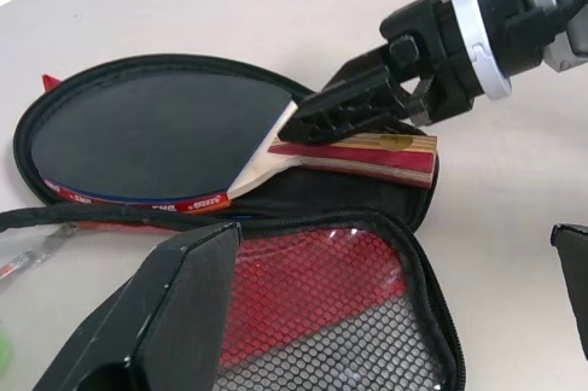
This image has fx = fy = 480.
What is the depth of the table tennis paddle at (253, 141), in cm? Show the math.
Physical size ~ 24.5 cm
Edge pixels: (33, 141), (436, 141)
Size in pixels = 436 - 33 = 403 px
Depth = focal length * physical size / size in pixels = 480 * 24.5 / 403 = 29.2 cm
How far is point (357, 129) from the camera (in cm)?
26.4
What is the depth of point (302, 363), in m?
0.20
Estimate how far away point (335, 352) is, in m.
0.20
